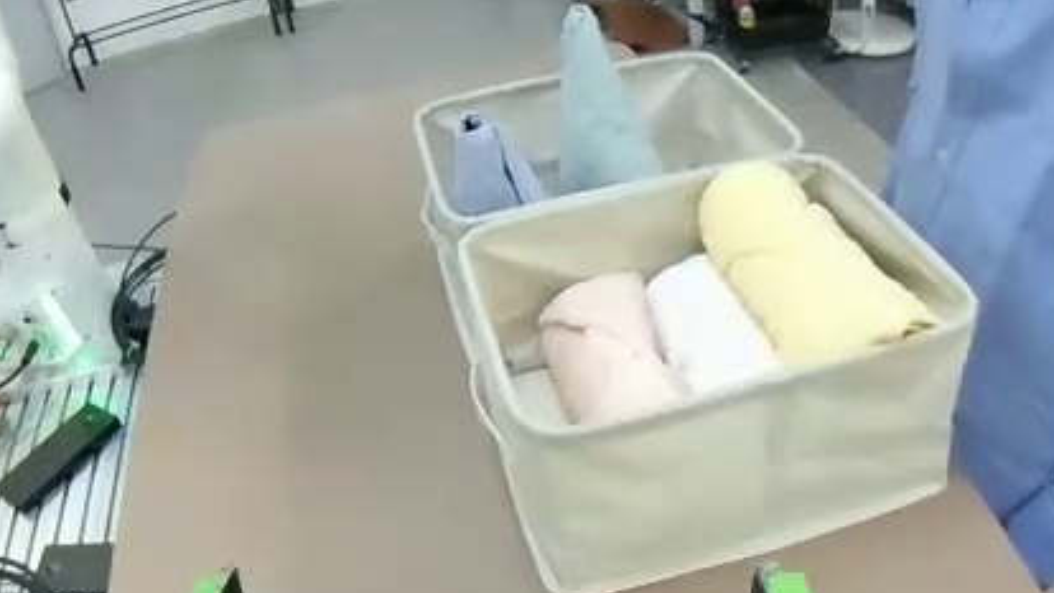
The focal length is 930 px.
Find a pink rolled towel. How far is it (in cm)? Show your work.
Location: (609, 347)
Edge pixels: (549, 370), (655, 334)
Size in the image = √((655 - 549)² + (370 - 334)²) = 112 px
True size ≈ 7.9 cm
Depth = focal length · true size / size in the image = 930 · 7.9 / 112 = 65.6 cm
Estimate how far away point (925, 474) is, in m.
0.54
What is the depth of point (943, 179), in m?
0.68
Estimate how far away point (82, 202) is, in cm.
301.4
